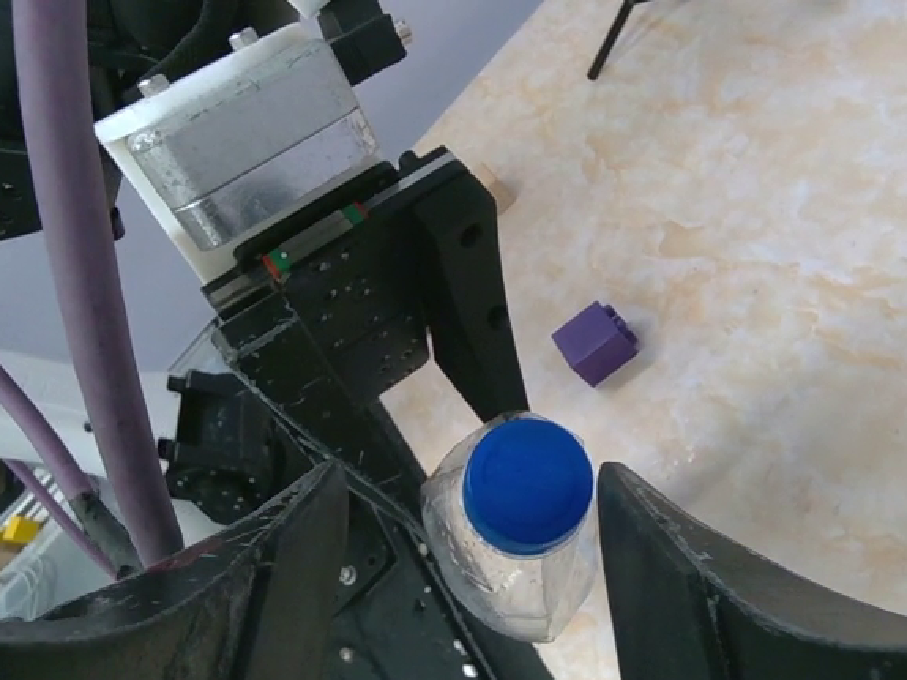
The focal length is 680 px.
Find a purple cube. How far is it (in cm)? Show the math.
Location: (595, 341)
Edges: (568, 364), (624, 321)
Size in pixels = √((624 − 568)² + (364 − 321)²) = 71 px
Physical size ≈ 4.5 cm
Distance = focal length × physical size / size in pixels = 680 × 4.5 / 71 = 43.1 cm
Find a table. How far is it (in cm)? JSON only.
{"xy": [847, 237], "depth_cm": 39.6}
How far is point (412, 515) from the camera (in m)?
0.21
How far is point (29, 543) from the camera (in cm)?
78.3
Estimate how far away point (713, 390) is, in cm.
40.6
